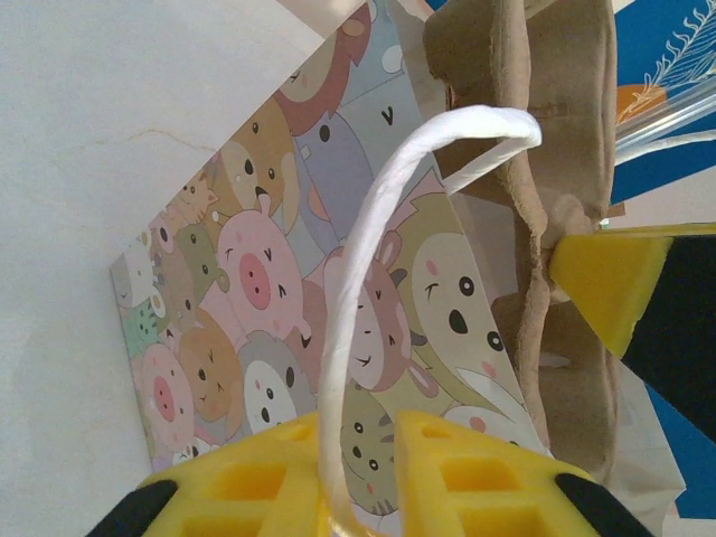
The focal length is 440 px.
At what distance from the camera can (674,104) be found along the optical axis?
787 millimetres

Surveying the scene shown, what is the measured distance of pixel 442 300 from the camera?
0.13 m

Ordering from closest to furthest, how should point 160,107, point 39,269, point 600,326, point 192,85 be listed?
1. point 600,326
2. point 39,269
3. point 160,107
4. point 192,85

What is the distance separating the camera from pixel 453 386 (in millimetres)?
134

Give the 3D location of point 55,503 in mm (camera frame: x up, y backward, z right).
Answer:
(-133, -246, -171)

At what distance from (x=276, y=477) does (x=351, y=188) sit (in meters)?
0.10

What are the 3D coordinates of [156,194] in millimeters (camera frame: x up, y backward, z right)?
(60, -354, -163)

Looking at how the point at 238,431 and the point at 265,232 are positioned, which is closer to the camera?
the point at 265,232

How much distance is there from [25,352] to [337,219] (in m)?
0.23

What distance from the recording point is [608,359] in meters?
0.16

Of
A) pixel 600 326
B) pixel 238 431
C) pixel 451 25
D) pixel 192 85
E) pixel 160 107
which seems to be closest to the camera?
pixel 600 326

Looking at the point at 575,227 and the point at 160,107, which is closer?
the point at 575,227

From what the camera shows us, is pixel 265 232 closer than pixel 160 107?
Yes

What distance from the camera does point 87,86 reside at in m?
0.34

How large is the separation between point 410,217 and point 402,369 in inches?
2.00

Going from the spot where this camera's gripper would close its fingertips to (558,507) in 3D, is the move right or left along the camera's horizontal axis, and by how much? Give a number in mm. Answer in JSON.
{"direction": "right", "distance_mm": 24}

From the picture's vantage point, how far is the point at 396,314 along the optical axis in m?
0.14

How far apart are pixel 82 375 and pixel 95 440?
0.135ft

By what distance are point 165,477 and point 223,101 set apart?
0.44m

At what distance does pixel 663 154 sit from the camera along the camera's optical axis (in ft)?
2.62

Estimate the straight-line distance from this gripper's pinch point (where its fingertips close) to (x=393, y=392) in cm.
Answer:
5.8

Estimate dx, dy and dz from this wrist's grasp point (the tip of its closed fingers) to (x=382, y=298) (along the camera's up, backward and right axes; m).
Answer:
(0.025, -0.054, 0.006)

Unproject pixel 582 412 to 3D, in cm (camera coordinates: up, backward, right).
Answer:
(-5.1, -15.6, 8.0)

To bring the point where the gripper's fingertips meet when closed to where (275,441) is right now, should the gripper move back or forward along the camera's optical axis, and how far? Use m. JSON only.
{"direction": "back", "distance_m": 0.018}

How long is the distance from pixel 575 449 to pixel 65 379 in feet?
0.92

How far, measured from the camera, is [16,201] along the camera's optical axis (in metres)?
0.28

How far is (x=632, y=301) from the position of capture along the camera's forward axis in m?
0.12
